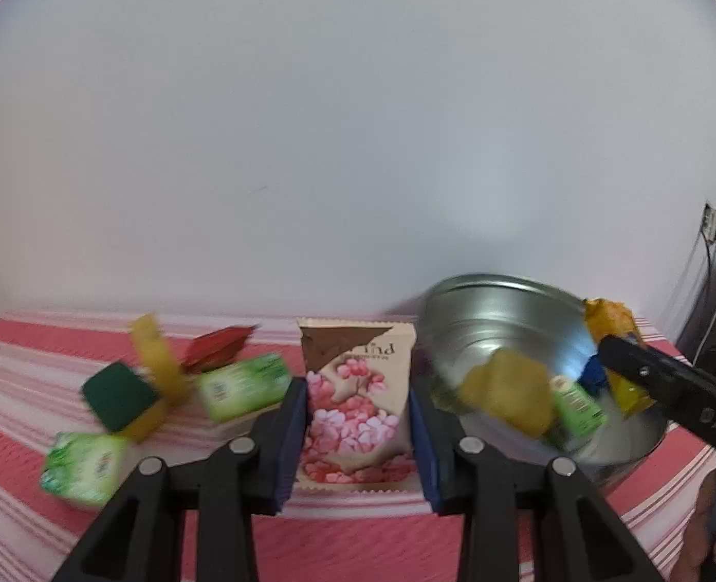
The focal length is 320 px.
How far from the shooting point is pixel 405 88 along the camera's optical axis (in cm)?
25.1

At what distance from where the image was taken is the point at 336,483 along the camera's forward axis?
0.10 m

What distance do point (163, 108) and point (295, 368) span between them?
0.953ft

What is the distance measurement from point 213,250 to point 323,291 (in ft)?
0.43

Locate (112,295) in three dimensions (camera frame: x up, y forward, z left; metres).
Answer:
(-0.002, 0.314, 0.316)

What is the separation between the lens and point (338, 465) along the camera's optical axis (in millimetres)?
102

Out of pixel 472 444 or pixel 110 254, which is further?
pixel 110 254

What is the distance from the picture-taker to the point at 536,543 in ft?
0.17

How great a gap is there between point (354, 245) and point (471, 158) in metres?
0.15

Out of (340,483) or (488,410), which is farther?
(488,410)

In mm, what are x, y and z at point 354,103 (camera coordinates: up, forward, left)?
(175, 256, 3)

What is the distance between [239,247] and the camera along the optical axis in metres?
0.31

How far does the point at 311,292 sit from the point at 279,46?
26.2cm

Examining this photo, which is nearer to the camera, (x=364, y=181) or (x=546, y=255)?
(x=364, y=181)

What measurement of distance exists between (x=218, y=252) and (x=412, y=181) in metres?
0.22

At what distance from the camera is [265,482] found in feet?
0.23

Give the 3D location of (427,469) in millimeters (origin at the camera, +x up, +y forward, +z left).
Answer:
(-53, 81, -21)

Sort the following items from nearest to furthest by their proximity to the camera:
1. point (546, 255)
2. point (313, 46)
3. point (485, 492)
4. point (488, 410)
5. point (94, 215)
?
1. point (485, 492)
2. point (488, 410)
3. point (313, 46)
4. point (94, 215)
5. point (546, 255)

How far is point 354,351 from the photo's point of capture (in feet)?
0.40

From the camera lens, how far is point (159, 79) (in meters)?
0.21

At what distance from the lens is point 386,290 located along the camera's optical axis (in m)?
0.36

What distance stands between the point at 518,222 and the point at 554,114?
0.14 meters

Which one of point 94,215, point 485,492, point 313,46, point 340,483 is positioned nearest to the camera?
point 485,492
